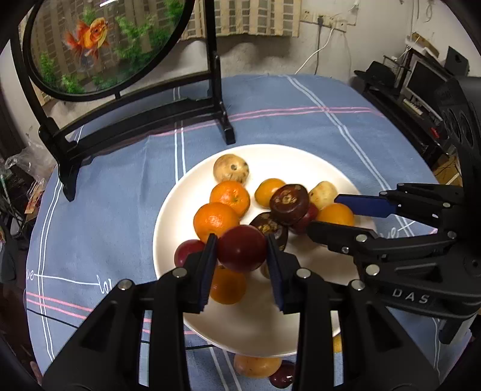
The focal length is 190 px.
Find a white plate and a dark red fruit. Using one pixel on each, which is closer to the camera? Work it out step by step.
White plate: pixel (249, 327), depth ≈ 14.5 cm
Dark red fruit: pixel (299, 228), depth ≈ 18.5 cm
Depths: 14.5 < 18.5
Closer: white plate
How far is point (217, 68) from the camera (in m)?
0.251
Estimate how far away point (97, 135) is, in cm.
26.5
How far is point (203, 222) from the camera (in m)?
0.161
